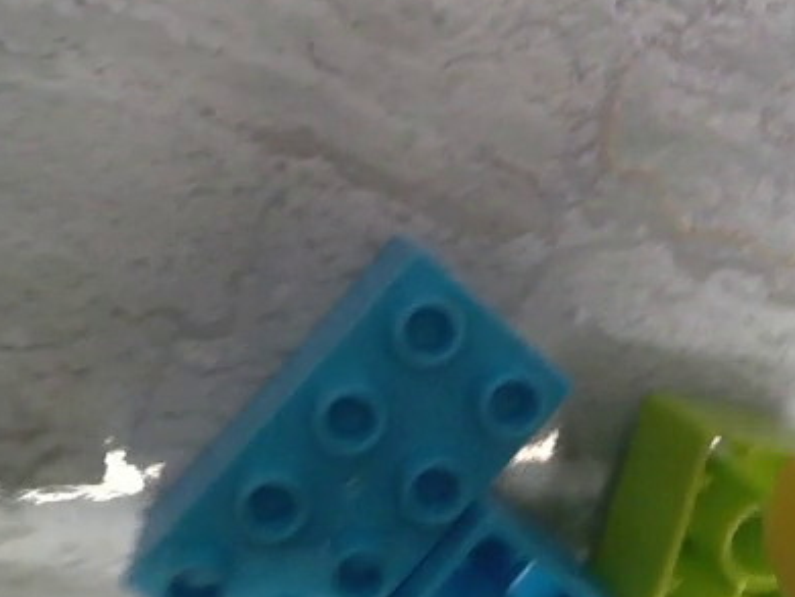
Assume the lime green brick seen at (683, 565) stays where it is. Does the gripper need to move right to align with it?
yes
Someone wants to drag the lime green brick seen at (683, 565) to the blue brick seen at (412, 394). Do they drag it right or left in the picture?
left
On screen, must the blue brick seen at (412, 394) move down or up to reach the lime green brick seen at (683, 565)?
down
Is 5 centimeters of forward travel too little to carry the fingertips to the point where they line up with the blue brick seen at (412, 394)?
no
